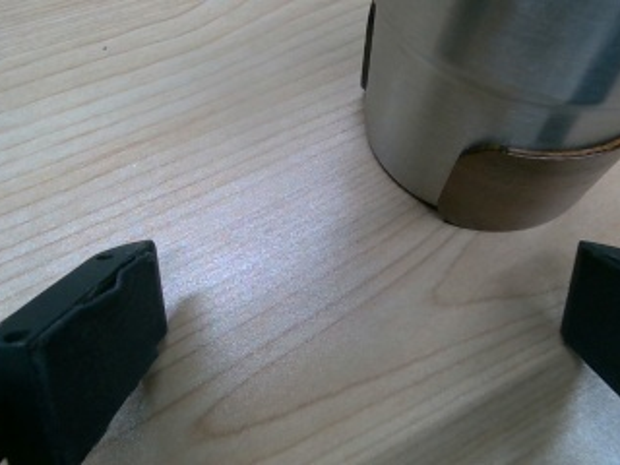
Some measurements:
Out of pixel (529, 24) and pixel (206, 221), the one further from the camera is pixel (206, 221).
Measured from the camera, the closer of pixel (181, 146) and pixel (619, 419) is pixel (619, 419).
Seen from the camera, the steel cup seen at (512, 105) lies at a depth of 7.4 cm.
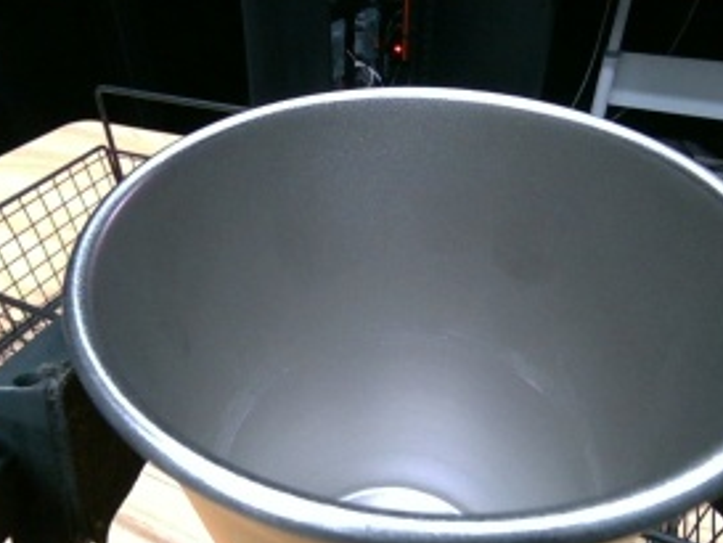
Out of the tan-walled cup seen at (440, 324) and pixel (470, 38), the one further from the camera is pixel (470, 38).
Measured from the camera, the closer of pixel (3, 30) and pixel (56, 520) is pixel (56, 520).
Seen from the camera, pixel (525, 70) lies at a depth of 150.8 cm.
